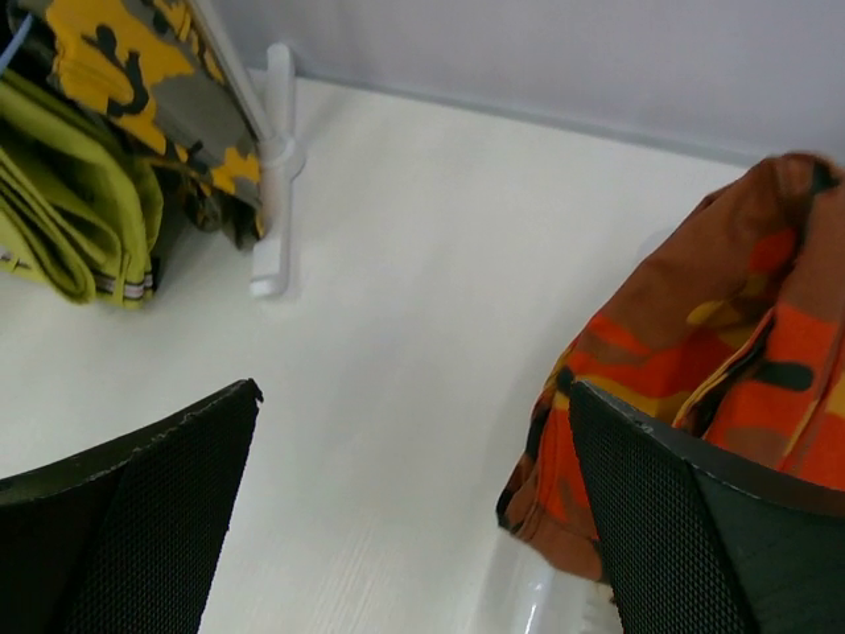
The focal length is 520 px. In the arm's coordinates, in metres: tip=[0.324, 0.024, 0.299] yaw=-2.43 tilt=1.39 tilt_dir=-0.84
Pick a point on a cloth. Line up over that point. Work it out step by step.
Cloth: pixel (720, 340)
Going straight down, the gripper lands at: (449, 530)
Error right in the picture ~ 0.171 m
Error up in the picture ~ 0.089 m
Picture right, in the arm's axes = (cos(yaw), sin(yaw)) = (cos(-2.43), sin(-2.43)) = (-0.757, -0.653)
Picture up, in the arm's axes = (-sin(yaw), cos(yaw)) = (0.653, -0.757)
Move = error right * picture right + error up * picture up = 0.171 * (-0.757, -0.653) + 0.089 * (0.653, -0.757) = (-0.071, -0.179) m
Goal = tip + move = (0.324, 0.024) + (-0.071, -0.179) = (0.253, -0.155) m
Distance to move = sqrt((-0.071)**2 + (-0.179)**2) = 0.193 m
Already lined up (within 0.02 m)? 0.193 >= 0.02, so no
